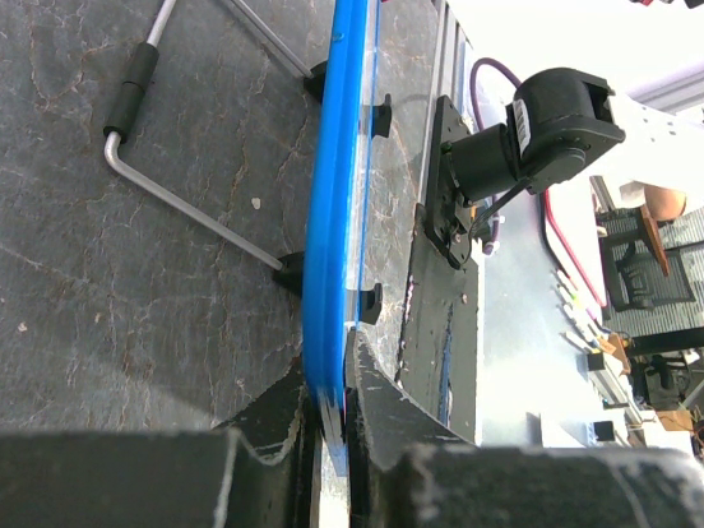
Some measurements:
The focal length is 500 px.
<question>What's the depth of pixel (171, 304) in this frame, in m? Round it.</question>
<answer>approx. 0.21 metres</answer>
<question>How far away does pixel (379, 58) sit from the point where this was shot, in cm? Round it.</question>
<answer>approx. 46 centimetres</answer>
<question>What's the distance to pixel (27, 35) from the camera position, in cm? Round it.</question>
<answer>approx. 19 centimetres</answer>
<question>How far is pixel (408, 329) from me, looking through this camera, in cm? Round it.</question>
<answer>approx. 37 centimetres</answer>
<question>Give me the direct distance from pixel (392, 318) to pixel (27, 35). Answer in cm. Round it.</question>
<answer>approx. 26 centimetres</answer>
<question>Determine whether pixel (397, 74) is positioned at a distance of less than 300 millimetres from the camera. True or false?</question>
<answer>false</answer>
